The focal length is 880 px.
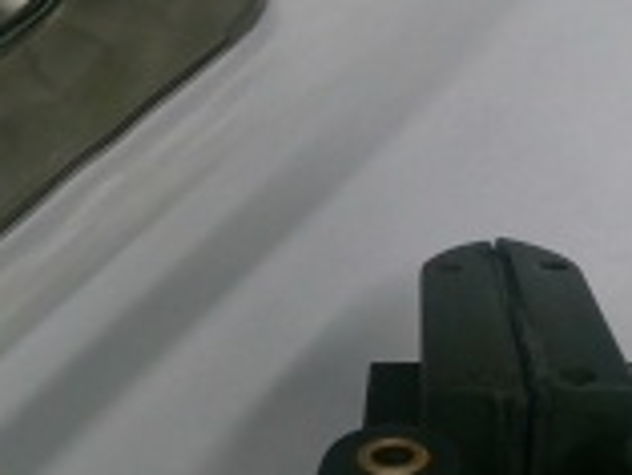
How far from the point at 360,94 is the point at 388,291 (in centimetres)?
3.6

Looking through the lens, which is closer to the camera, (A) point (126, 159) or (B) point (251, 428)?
(B) point (251, 428)

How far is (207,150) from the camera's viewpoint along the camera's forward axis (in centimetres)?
14.2

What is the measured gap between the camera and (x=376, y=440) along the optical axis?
7.3 cm

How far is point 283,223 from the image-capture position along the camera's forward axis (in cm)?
13.5

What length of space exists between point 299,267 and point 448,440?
6.2cm

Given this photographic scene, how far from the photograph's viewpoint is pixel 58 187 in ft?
0.456

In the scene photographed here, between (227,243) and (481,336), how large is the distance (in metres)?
0.059

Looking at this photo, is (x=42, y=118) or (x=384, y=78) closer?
(x=42, y=118)

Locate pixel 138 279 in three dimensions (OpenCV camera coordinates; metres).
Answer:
(-0.026, 0.006, 0.132)

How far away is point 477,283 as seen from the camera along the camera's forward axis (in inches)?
3.71

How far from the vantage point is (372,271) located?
13.1 cm

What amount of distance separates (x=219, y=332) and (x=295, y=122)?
3.7 centimetres

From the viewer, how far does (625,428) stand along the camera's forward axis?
74 millimetres

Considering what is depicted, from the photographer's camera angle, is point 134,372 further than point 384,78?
No

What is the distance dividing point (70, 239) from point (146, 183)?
14 mm

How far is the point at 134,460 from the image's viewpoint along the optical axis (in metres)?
0.121

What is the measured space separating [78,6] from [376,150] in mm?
49

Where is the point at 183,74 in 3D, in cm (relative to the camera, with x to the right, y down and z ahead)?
(-2.1, -2.6, 14.5)

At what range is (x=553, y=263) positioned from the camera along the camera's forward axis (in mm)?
97

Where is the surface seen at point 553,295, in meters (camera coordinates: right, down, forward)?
(0.025, 0.006, 0.089)
